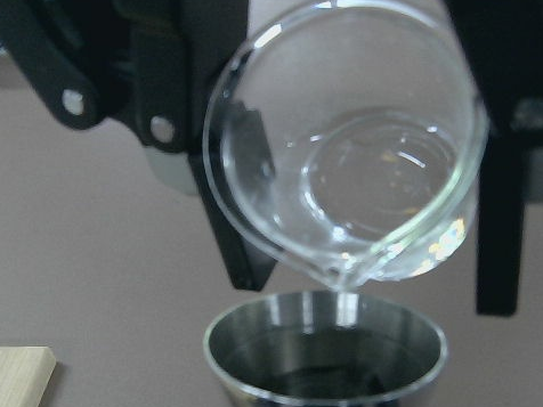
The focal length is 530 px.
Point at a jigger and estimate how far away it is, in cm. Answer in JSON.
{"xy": [325, 374], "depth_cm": 12.2}
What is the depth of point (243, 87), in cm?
10.8
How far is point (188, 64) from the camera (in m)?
0.092
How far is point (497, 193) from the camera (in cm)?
9.1
